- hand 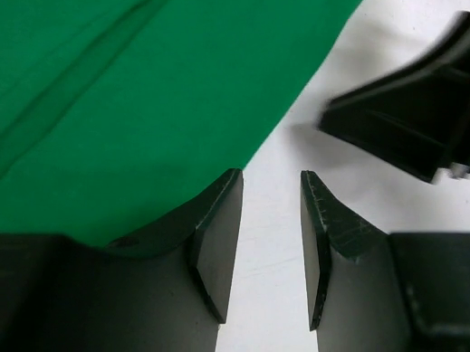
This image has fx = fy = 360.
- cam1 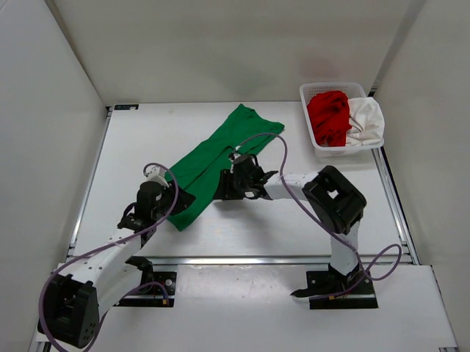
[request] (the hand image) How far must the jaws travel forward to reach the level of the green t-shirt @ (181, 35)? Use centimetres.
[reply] 9.3 cm from the fingertips.
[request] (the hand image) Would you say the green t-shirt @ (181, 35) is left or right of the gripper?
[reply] Should be left.
